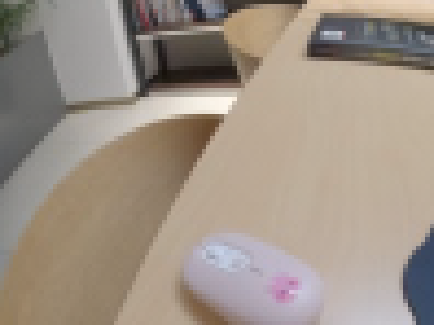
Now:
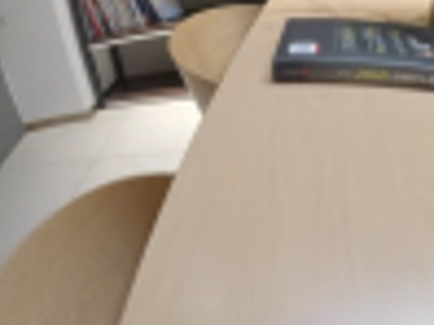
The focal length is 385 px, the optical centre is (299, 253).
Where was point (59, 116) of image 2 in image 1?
[102, 99]
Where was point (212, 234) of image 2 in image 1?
[256, 141]
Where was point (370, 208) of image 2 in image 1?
[371, 133]
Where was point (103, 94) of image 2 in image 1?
[146, 82]
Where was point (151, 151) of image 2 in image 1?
hidden
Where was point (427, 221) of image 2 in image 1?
[413, 144]
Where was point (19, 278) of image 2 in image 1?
[92, 177]
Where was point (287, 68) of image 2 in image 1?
[318, 47]
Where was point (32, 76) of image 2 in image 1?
[79, 60]
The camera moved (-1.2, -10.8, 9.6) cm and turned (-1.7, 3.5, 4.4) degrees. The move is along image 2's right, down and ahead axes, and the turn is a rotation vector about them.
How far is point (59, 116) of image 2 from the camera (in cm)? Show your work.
Match in image 1: (102, 99)
Lens distortion: too large to triangulate
Estimated depth: about 187.5 cm
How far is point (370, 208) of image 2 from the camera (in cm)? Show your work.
Match in image 1: (371, 133)
Lens distortion: too large to triangulate
Estimated depth: about 29.2 cm
